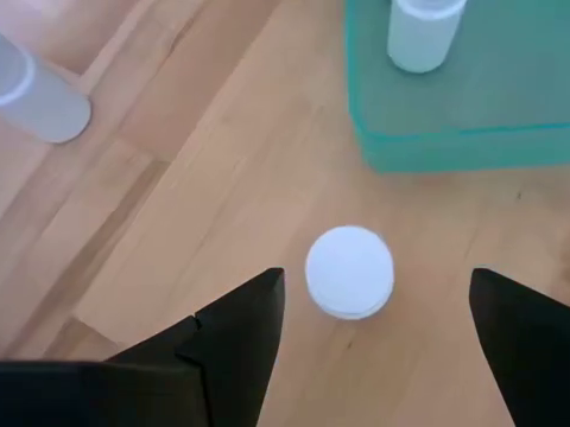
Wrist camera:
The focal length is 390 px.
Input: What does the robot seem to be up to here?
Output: Reaching to pick up a small white object
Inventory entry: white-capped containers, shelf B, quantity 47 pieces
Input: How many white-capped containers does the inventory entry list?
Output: 47 pieces
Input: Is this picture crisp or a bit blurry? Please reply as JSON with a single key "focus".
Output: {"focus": "a bit blurry"}
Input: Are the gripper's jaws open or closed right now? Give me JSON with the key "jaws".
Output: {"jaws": "open"}
